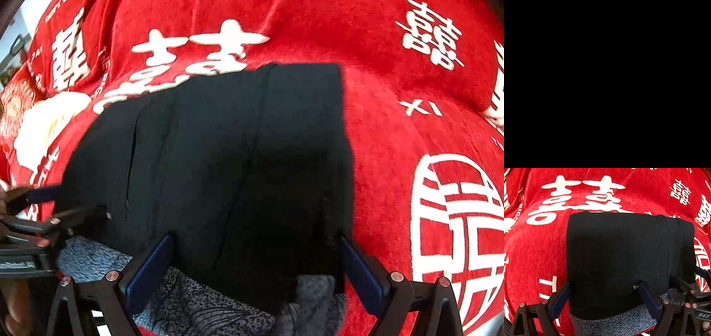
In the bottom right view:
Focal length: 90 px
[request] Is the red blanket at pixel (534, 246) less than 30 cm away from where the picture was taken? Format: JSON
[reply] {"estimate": true}
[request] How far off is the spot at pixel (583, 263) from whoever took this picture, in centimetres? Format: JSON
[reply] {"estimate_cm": 11.5}
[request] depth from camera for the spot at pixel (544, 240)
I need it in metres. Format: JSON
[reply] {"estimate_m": 0.170}
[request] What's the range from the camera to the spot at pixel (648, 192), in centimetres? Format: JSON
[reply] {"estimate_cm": 33.3}
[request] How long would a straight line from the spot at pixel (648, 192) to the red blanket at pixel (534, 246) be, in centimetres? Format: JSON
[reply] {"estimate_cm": 49.2}
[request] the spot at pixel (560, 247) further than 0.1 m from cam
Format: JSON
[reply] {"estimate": true}
